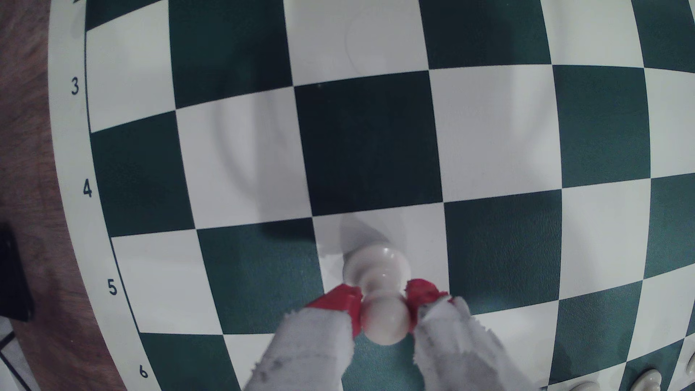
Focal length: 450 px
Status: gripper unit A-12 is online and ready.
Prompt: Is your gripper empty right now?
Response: No, it isn't.

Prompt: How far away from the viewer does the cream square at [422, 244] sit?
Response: 12.8 centimetres.

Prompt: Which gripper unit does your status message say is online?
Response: The gripper unit online is A-12.

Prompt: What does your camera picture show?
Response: A gripper with red-tipped fingers is holding a white chess piece over a green and white chessboard.

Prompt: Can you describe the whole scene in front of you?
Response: A green and white chessboard with numbers along its left edge fills most of the view. Two fingers with red tips and whitish coverings hold a white piece near the bottom centre, and a few more pale pieces are partly visible at the lower right. A brown wood-like surface shows beyond the board on the left.

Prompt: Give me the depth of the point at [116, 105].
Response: 12.0 centimetres.

